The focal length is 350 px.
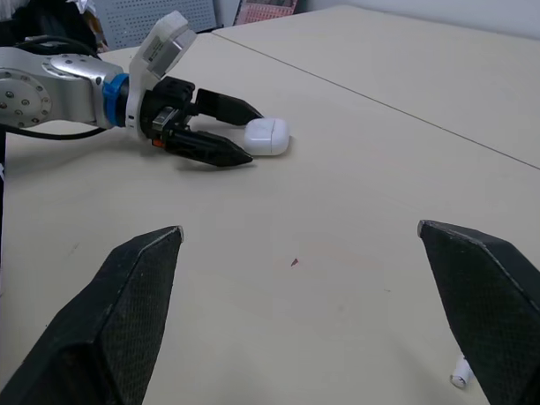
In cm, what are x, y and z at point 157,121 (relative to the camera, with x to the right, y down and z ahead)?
(-9.7, -7.0, 29.6)

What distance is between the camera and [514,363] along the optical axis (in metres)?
0.063

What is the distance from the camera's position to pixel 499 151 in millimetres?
300

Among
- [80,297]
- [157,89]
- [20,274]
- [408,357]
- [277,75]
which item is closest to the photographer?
[80,297]

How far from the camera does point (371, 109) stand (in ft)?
1.262

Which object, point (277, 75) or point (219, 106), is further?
point (277, 75)

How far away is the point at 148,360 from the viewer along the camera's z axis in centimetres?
7.6

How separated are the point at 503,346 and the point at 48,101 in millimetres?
354

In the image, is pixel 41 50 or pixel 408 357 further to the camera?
pixel 41 50

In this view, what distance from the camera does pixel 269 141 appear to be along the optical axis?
12.32 inches

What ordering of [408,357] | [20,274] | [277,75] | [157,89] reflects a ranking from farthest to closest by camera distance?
[277,75], [157,89], [20,274], [408,357]

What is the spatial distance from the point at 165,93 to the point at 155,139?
0.042m

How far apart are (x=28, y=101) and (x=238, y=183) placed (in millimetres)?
195

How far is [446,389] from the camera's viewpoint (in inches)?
5.80

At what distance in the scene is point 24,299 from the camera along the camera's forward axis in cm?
21.1

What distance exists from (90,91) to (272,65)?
0.301 m

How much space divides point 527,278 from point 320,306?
0.134 metres

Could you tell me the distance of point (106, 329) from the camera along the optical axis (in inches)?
2.31

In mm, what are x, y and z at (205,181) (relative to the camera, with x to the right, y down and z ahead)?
(-55, -18, 293)

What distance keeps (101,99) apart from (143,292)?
11.38 inches

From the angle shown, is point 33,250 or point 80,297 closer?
point 80,297

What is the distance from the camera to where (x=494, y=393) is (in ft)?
0.227

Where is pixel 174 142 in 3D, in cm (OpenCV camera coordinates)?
(-8.3, -5.2, 29.9)
